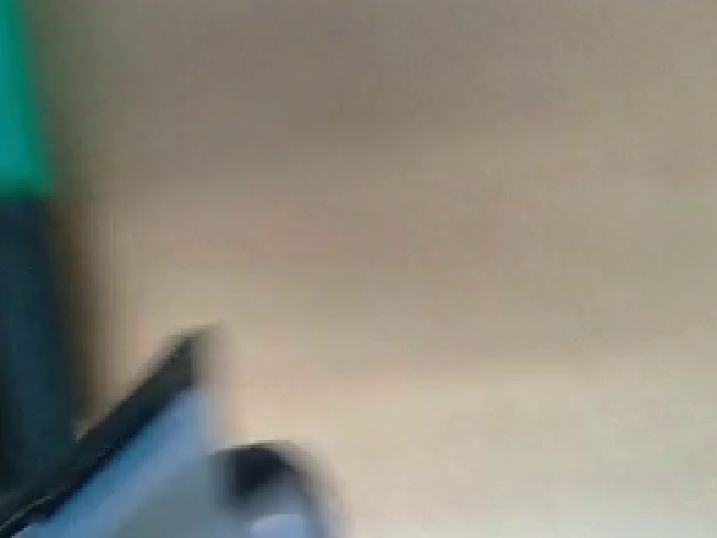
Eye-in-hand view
**What margin of depth does the spot at (45,248) have over the spot at (625,30) (millimetres)? Format: JSON**
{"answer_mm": 58}

**Let me know the depth of the spot at (360,414). In millimetres, please. Format: JSON**
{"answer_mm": 335}

**Tell me how far it is between the spot at (67,238) and the spot at (537,199). In millimetres, please. Format: JSON**
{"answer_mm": 182}

**How far does the spot at (537,199) lie from the point of view of this shot (millimetres)? Format: JSON**
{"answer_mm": 313}

**From where this photo was taken, how far away is the spot at (331,465) (millimetres)? Format: JSON**
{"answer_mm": 340}

**Can you tell how far the spot at (67,238) is from the camera (millimetres)? Format: JSON**
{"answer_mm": 376}

